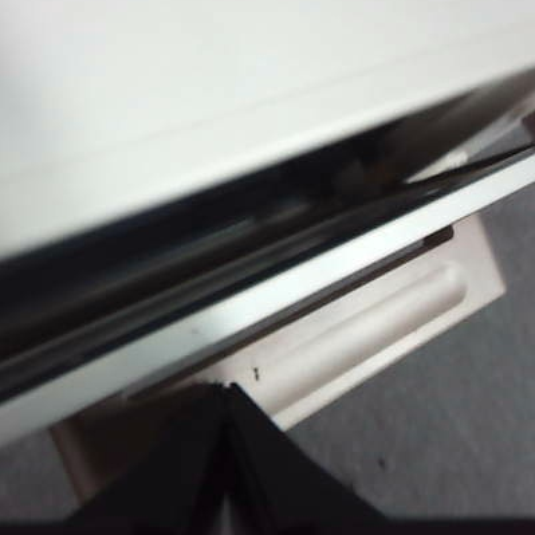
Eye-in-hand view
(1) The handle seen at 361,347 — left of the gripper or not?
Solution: no
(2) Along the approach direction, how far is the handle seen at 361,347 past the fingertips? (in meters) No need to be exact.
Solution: 0.03 m
